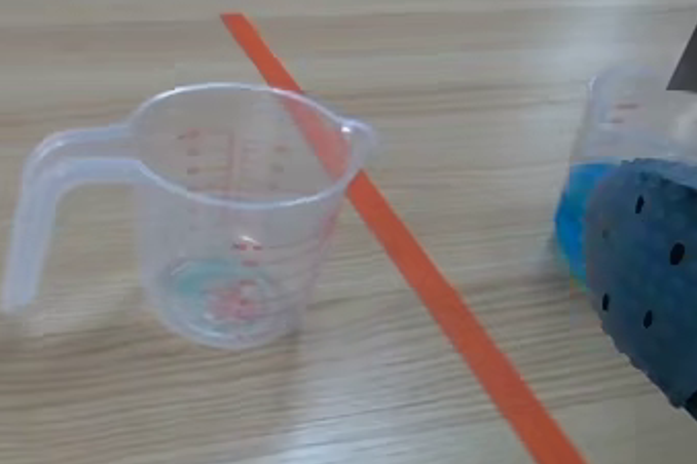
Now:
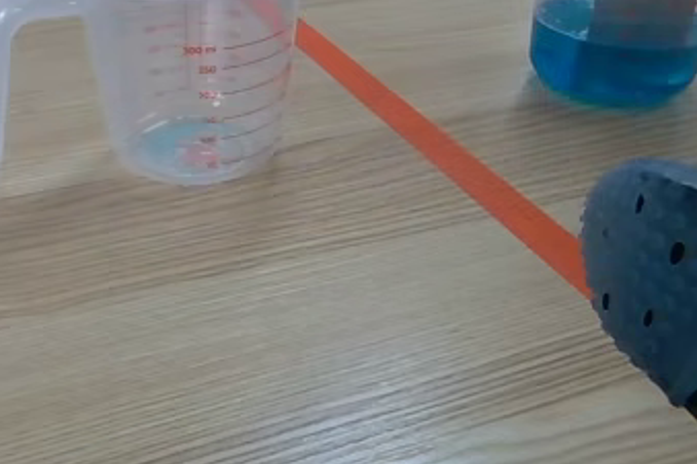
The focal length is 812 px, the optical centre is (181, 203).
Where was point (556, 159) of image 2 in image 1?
[568, 350]
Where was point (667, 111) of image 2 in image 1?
hidden
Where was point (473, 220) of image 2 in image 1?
[484, 420]
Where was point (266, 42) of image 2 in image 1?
[308, 236]
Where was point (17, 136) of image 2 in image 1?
[47, 256]
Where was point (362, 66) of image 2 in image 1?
[390, 205]
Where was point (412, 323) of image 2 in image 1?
out of view
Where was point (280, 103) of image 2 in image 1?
[312, 277]
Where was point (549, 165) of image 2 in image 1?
[562, 358]
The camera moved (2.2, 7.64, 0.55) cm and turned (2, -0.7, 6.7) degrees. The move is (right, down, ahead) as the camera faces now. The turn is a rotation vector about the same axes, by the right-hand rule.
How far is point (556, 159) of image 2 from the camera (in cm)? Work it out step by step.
In image 1: (568, 350)
Lens distortion: small
Without the rotation = (568, 350) rotated by (-2, 0.7, -6.7) degrees = (599, 333)
Parallax in y = 333 − 159 = 174 px
Pixels from centre = 333 − 203 = 130 px
Depth = (focal length × move down − pixels from centre × move ahead) / parallax = (812 × 7.64 − 130 × 0.55) / 174 = (6203.68 − 71.5) / 174 = 6132.18 / 174 = 35.2 cm
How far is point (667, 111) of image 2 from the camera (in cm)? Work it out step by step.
In image 1: hidden, so can't triangulate
Estimated depth ≈ 38.1 cm
